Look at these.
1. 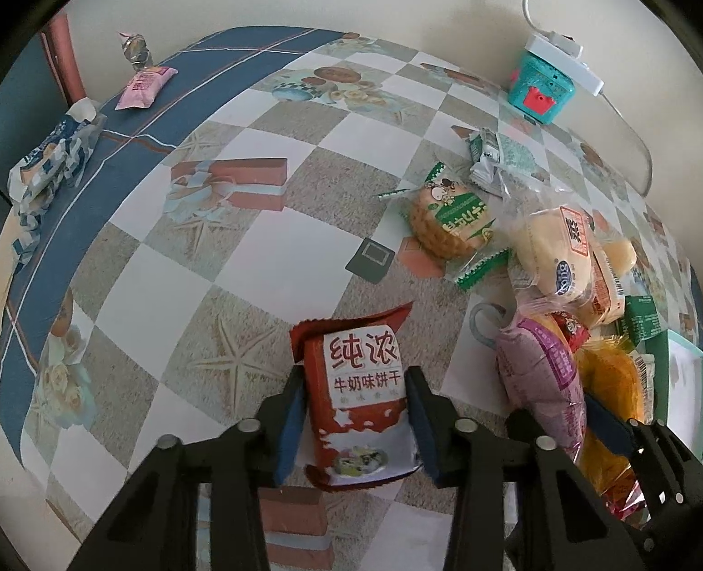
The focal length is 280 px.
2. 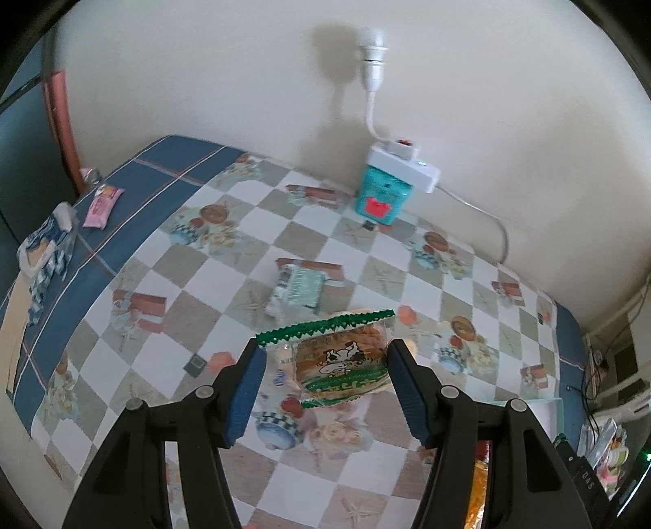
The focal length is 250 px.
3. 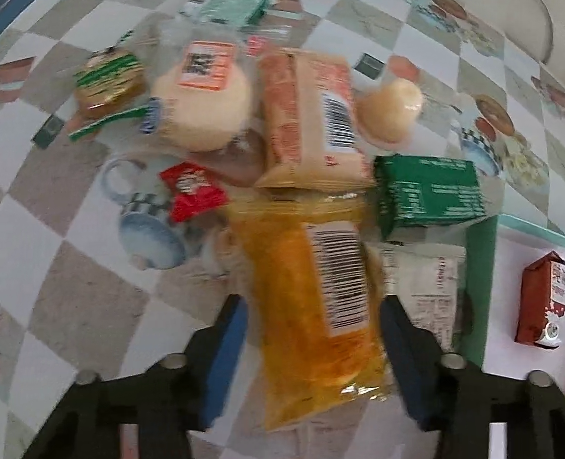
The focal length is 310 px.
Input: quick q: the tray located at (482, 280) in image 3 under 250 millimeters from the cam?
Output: Yes
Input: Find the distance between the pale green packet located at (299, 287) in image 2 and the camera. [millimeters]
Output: About 292 millimeters
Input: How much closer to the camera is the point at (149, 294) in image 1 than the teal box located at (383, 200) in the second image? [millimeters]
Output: 250 millimeters
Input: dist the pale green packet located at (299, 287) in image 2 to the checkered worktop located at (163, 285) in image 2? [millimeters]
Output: About 184 millimeters
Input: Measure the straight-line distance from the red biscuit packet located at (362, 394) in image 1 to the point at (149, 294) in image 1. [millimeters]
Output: About 130 millimeters
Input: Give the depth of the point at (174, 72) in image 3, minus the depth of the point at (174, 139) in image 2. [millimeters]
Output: -345 millimeters
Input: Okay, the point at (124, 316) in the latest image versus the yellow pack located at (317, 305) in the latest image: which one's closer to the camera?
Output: The yellow pack located at (317, 305) in the latest image
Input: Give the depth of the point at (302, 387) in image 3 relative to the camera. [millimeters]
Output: About 122 millimeters
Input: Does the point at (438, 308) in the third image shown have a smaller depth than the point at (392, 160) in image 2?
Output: Yes
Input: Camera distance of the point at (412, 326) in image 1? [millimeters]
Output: About 142 millimeters
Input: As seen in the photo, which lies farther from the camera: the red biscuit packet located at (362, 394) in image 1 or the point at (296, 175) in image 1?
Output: The point at (296, 175) in image 1
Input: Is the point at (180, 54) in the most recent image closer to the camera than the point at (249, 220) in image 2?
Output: Yes
